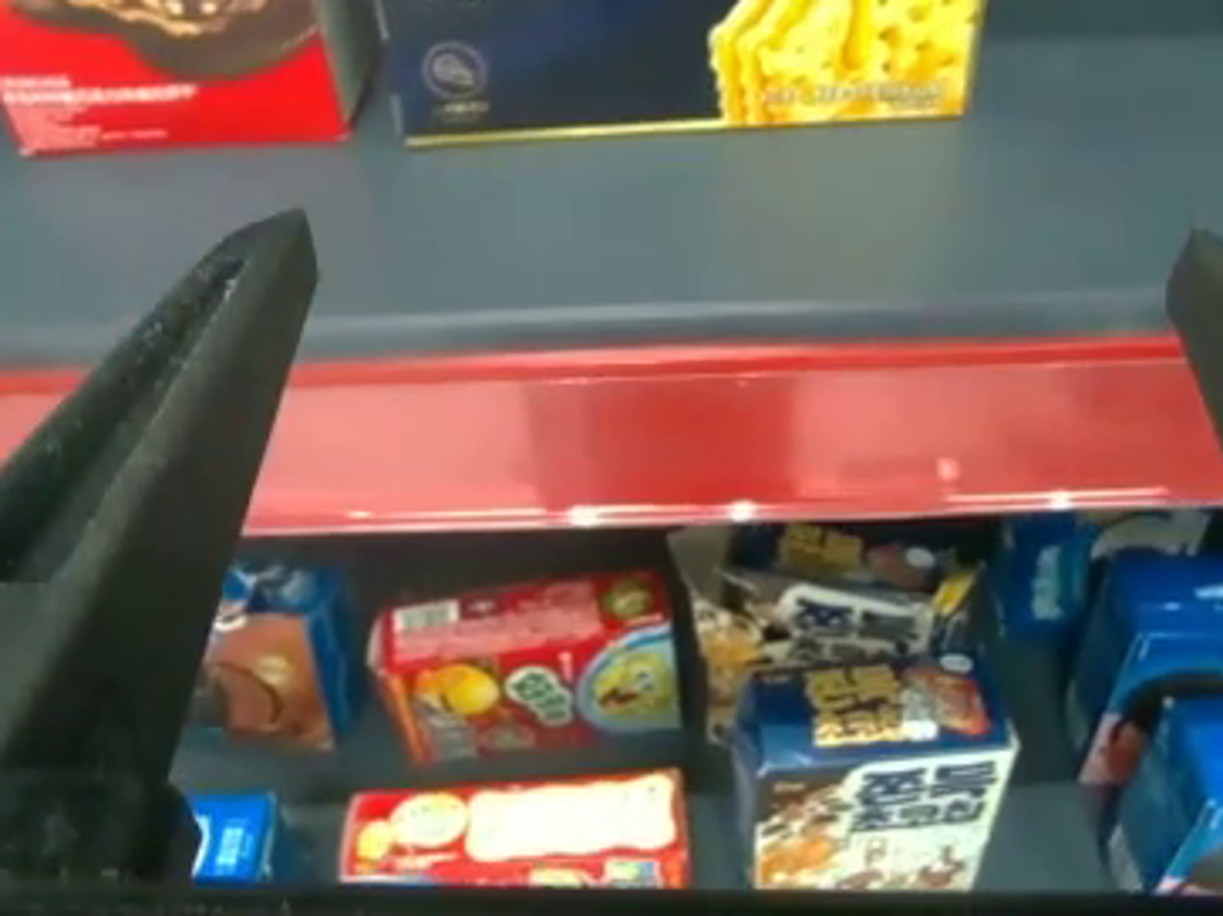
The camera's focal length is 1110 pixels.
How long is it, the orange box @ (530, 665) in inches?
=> 5.5 in
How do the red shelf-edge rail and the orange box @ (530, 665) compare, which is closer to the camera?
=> the red shelf-edge rail
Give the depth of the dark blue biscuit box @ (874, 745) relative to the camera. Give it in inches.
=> 15.9 in
